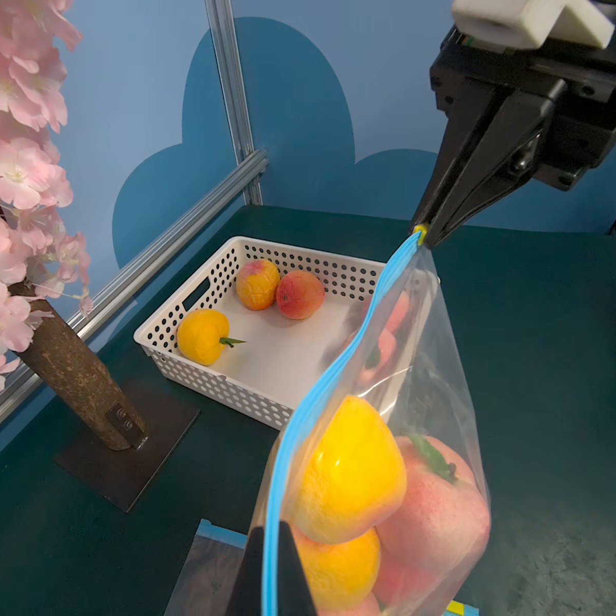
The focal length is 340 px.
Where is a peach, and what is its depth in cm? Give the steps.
Pixel: (300, 293)
Edges: (282, 311), (316, 277)
Span in the image = sqrt((316 - 282)^2 + (311 - 277)^2) = 48 px
Physical span: about 7.0 cm
Distance from the camera = focal length * physical span / span in the image = 340 * 7.0 / 48 = 49.6 cm
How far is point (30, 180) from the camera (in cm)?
20.7
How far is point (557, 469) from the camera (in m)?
0.347
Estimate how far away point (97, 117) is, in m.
0.484
